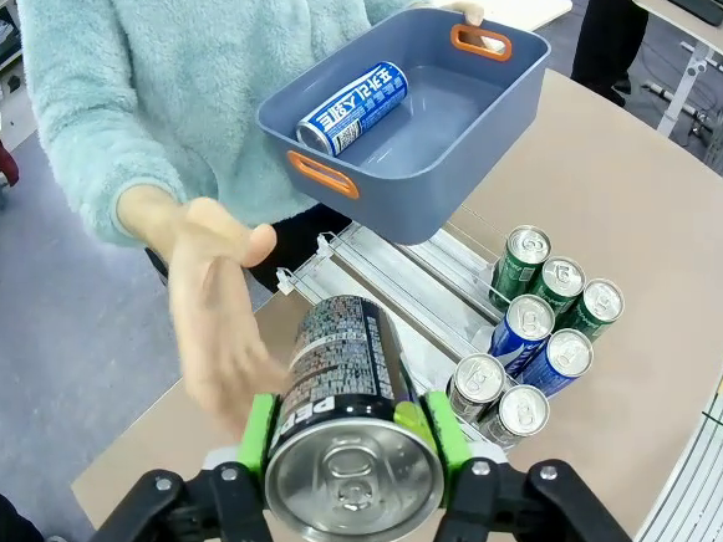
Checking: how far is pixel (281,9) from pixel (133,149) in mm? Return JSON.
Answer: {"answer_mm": 246}
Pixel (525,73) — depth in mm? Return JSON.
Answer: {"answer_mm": 380}
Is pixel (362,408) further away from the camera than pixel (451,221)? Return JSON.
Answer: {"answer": false}
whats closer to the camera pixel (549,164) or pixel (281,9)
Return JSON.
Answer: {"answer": "pixel (281,9)"}
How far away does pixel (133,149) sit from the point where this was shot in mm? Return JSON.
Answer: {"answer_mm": 346}
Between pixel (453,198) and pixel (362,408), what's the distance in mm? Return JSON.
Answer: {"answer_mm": 307}
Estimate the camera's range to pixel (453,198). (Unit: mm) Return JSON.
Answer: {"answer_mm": 390}
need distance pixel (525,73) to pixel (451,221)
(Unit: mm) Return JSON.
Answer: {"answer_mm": 312}
